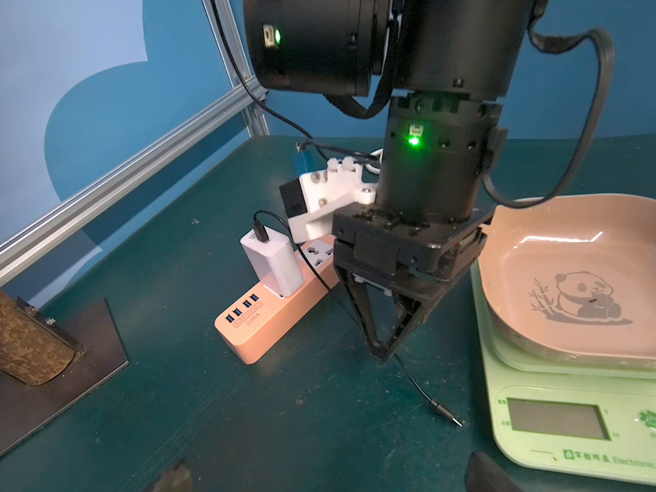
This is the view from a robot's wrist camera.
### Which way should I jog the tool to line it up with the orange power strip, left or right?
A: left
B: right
A

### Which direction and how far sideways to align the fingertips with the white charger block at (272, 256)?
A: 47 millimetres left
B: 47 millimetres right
A

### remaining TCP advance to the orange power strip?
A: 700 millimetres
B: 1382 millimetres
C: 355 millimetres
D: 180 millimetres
D

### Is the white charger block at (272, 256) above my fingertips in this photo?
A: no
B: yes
B

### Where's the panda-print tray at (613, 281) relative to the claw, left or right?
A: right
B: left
A

